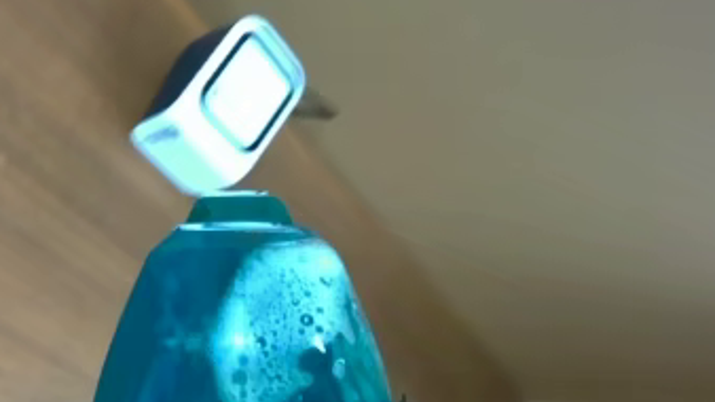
Pick the farther one: the spot at (665, 62) or the spot at (587, 303). the spot at (587, 303)
Does the spot at (658, 322) or the spot at (481, 144) sit farther from the camera? the spot at (658, 322)
The spot at (510, 85) further away than the spot at (273, 400)? Answer yes or no. yes
please estimate depth for the spot at (551, 60)
Use cm. Say it as you would aloud. fifty-nine centimetres
Estimate the real-world distance between the spot at (273, 400) and the spot at (658, 322). Use cm. Say it as you would aloud. eighty-eight centimetres
